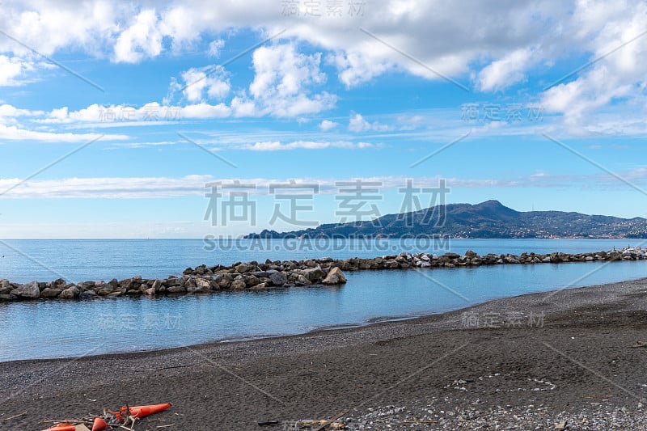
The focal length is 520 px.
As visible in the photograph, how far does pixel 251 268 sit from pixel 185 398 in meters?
26.0

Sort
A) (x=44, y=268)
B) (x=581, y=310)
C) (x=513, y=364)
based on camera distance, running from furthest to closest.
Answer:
(x=44, y=268) → (x=581, y=310) → (x=513, y=364)

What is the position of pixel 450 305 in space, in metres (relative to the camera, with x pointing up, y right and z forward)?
(-4.04, 5.70, 23.28)

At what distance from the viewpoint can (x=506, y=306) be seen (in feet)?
70.4

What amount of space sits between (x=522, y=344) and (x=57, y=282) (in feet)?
78.9

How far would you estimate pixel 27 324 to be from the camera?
719 inches

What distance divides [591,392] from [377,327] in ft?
29.7

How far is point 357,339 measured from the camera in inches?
579

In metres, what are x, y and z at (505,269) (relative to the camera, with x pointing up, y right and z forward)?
(-4.90, 16.43, 46.75)

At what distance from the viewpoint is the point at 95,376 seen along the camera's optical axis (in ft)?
36.6

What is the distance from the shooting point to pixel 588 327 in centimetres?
1459

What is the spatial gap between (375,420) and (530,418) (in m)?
2.18

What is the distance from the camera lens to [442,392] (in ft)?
28.6

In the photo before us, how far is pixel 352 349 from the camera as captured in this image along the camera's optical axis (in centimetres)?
1280

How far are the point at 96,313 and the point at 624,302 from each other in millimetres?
21423

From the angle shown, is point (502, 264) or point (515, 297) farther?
point (502, 264)

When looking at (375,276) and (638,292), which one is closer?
(638,292)

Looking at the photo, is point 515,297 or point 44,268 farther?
point 44,268

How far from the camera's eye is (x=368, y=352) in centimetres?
1236

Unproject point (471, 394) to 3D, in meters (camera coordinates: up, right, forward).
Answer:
(-2.97, 2.45, 8.59)

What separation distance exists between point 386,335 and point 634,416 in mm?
8381

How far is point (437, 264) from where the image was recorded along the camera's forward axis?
49.2m

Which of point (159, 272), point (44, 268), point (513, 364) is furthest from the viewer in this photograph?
point (44, 268)
